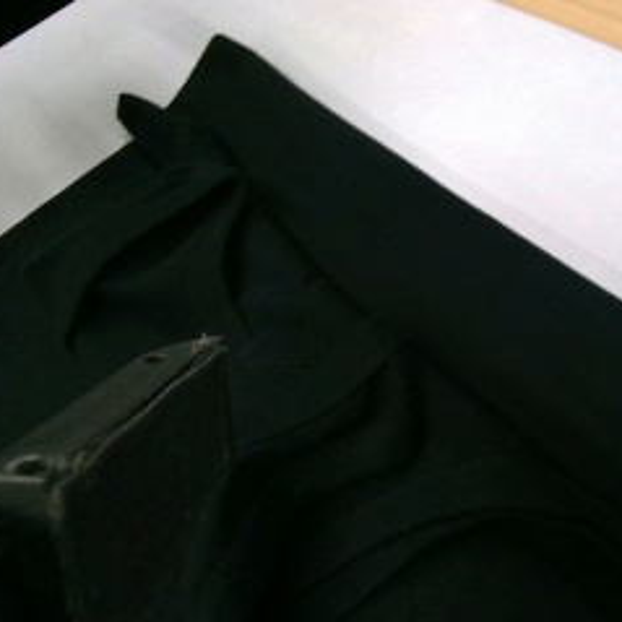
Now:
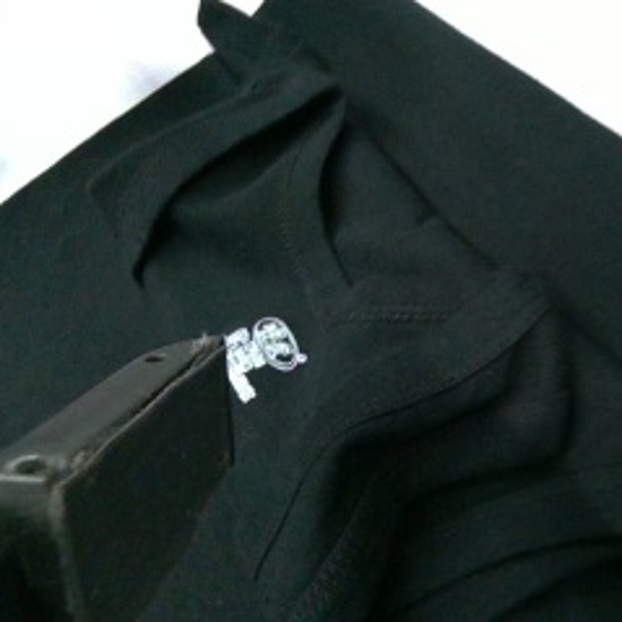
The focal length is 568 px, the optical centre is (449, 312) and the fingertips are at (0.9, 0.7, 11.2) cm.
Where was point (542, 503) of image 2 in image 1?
[400, 499]
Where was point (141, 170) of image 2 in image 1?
[68, 253]
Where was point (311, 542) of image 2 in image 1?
[206, 549]
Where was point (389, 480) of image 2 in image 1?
[276, 493]
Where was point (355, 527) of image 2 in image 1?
[245, 534]
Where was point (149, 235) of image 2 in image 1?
[77, 308]
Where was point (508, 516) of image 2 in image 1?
[376, 512]
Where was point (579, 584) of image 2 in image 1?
[430, 557]
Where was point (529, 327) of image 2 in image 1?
[381, 363]
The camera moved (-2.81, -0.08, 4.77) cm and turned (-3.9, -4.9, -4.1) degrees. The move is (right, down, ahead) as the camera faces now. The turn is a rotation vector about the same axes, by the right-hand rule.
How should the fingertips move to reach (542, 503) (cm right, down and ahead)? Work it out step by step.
Match in image 1: (400, 499)
Lens distortion: small
Corrected for the turn = (400, 499) rotated by (3.9, 4.9, 4.1) degrees = (438, 454)
Disparity in x = 438 - 542 = -104 px
Pixels from centre = 438 - 449 = -11 px
Depth = (focal length × move right - pixels from centre × move ahead) / disparity = (568 × (-2.81) - (-11) × 4.77) / (-104) = (-1596.08 - (-52.47)) / (-104) = -1543.61 / (-104) = 14.8 cm
Right of the camera = (x - centre x) × depth / focal length = (542 - 449) × 14.8 / 568 = 2.4 cm
Down from the camera = (y - centre y) × depth / focal length = (503 - 312) × 14.8 / 568 = 5.0 cm
Offset = (right, down, depth) - fingertips = (2.4, 5.0, 14.8) - (0.9, 0.7, 11.2) = (1.5, 4.3, 3.6) cm
Is that point where the fingertips would close? no
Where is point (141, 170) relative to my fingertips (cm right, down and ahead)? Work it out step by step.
Match in image 1: (68, 253)
Lens distortion: small
Corrected for the turn = (68, 253) rotated by (3.9, 4.9, 4.1) degrees = (137, 193)
Disparity in y = 193 - 170 = 23 px
Pixels from centre = 193 - 312 = -119 px
Depth = (focal length × move down - pixels from centre × move ahead) / disparity = (568 × (-0.08) - (-119) × 4.77) / 23 = (-45.44 - (-567.63)) / 23 = 522.19 / 23 = 22.7 cm
Right of the camera = (x - centre x) × depth / focal length = (141 - 449) × 22.7 / 568 = -12.3 cm
Down from the camera = (y - centre y) × depth / focal length = (170 - 312) × 22.7 / 568 = -5.7 cm
Offset = (right, down, depth) - fingertips = (-12.3, -5.7, 22.7) - (0.9, 0.7, 11.2) = (-13.2, -6.4, 11.5) cm
Is that point where the fingertips would close? no
